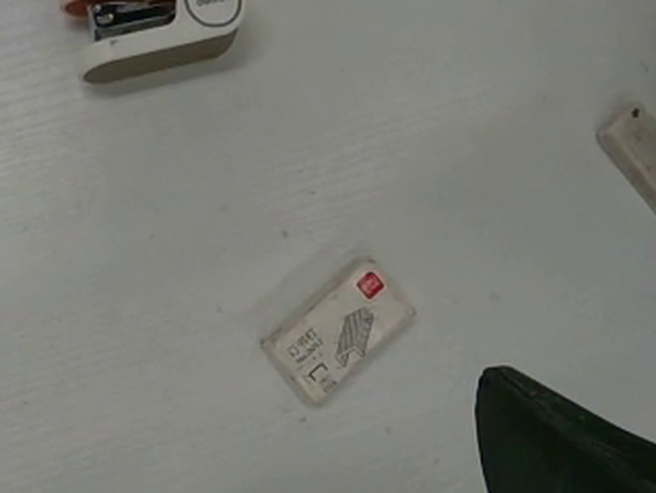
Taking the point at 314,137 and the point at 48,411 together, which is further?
the point at 314,137

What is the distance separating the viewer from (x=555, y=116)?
1.174 feet

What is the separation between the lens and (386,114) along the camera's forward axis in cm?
33.5

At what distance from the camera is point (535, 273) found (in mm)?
348

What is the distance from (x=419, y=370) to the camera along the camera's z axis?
329 mm

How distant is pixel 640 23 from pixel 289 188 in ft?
0.590

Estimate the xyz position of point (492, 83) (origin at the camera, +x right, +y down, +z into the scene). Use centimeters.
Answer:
(6.8, -6.8, 35.0)

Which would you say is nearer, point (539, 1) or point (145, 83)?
point (145, 83)

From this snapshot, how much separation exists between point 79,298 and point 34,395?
0.128 ft

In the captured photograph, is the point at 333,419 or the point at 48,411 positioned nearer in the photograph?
the point at 48,411

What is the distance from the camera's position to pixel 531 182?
0.352 metres

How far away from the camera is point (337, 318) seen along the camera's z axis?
1.009 feet

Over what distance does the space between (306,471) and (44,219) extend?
0.139 metres

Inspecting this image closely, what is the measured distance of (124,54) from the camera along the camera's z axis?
0.927ft

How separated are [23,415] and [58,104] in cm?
11.6

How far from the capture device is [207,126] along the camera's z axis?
31.3 centimetres

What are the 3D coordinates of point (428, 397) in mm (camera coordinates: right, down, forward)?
(40, 61, 329)

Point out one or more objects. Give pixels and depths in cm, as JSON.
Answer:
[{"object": "pale eraser", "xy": [644, 163], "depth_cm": 35.7}, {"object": "red label", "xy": [372, 285], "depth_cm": 31.2}]
